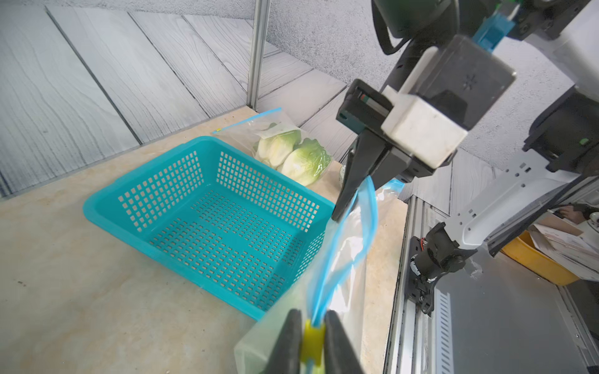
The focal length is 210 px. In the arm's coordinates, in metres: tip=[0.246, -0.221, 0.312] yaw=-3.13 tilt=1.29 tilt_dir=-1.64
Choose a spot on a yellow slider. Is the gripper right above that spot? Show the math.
Yellow slider: at (312, 335)
Going straight down, the gripper lands at: (307, 316)
Error right in the picture ~ 0.000 m
Error up in the picture ~ -0.009 m
Picture right, in the arm's axes = (cos(yaw), sin(yaw)) = (cos(-3.13), sin(-3.13)) = (-1.000, -0.012)
Picture up, in the arm's axes = (-sin(yaw), cos(yaw)) = (0.012, -1.000)
Move = error right * picture right + error up * picture up = 0.000 * (-1.000, -0.012) + (-0.009) * (0.012, -1.000) = (0.000, 0.009) m
Target = tip + move = (0.246, -0.221) + (0.000, 0.009) = (0.246, -0.212) m
Length of the move = sqrt(0.000**2 + 0.009**2) = 0.009 m
Lined up (within 0.02 m)? 0.009 < 0.02, so yes
